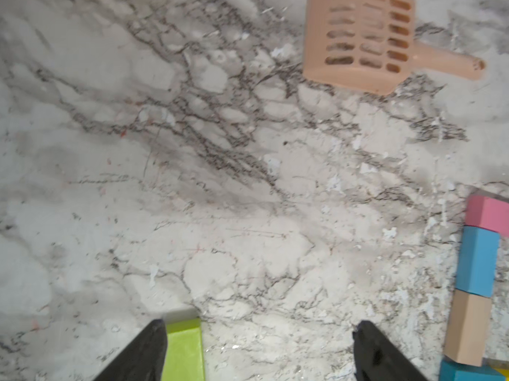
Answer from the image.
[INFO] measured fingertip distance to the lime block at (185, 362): 12 centimetres
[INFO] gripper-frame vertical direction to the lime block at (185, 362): down
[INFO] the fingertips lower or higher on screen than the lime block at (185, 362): higher
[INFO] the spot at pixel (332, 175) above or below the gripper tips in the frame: above
